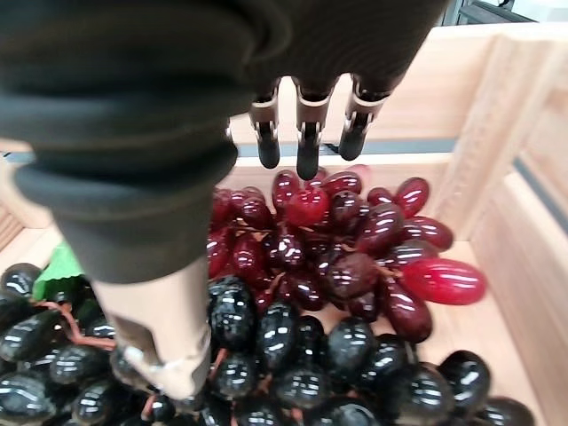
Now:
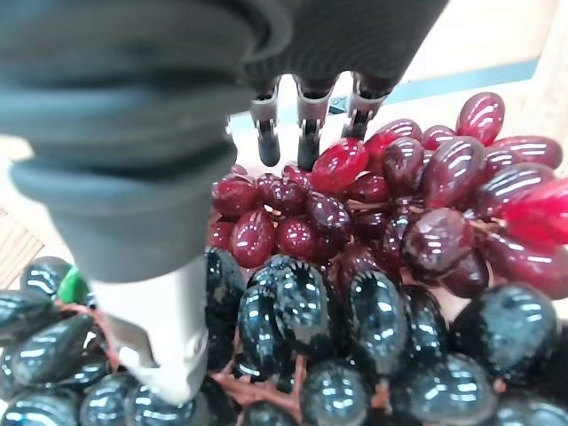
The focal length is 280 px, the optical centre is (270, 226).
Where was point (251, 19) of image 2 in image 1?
on the gripper
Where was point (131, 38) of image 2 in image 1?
on the gripper
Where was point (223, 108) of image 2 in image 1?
on the gripper
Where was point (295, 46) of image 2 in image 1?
on the gripper
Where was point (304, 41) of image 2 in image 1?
on the gripper
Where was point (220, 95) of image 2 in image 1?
on the gripper
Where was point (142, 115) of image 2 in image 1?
on the gripper
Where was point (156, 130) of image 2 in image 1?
on the gripper
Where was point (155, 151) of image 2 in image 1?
on the gripper
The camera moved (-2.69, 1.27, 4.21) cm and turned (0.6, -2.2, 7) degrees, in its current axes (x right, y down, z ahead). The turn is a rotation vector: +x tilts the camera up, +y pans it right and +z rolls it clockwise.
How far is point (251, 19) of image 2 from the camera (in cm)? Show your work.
Match in image 1: it moves with the camera, so can't triangulate
Depth by eye: about 4.9 cm
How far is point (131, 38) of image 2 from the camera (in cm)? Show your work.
Match in image 1: it moves with the camera, so can't triangulate
Depth by eye: about 3.8 cm
